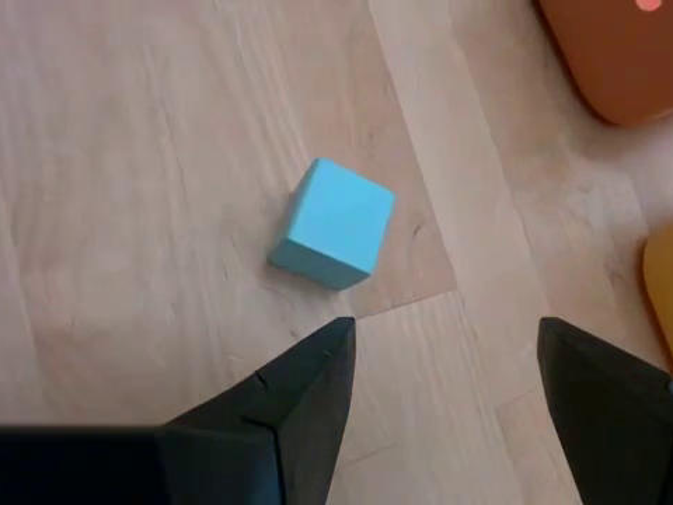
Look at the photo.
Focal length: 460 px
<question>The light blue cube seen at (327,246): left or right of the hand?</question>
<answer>Left, judging by the image.</answer>
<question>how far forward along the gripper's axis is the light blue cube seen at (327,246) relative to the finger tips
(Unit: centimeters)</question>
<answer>3 centimetres forward.</answer>
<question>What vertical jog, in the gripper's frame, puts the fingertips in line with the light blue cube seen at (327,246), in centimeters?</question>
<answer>Should be 1 centimetre up.</answer>
